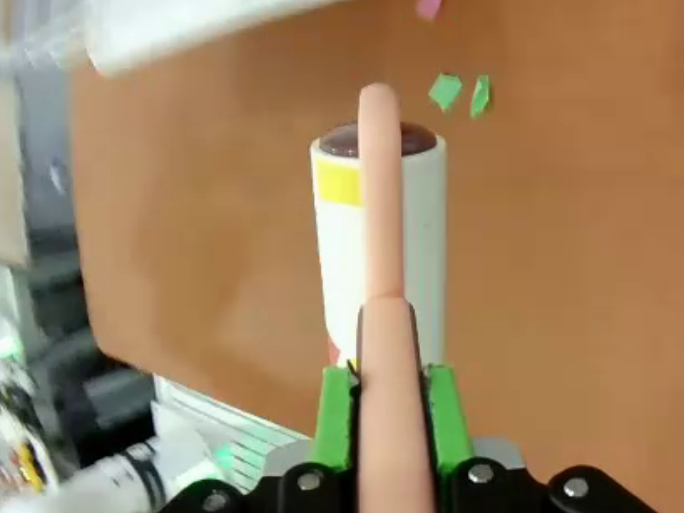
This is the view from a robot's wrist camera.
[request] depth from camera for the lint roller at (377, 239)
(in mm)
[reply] 163 mm.
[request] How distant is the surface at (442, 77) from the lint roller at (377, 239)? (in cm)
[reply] 38.0 cm.
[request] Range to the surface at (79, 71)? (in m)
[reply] 0.957 m.
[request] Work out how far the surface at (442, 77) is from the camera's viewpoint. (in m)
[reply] 0.504 m.
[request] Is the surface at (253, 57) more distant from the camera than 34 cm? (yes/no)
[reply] Yes.
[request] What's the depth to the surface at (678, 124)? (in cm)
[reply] 37.9 cm.
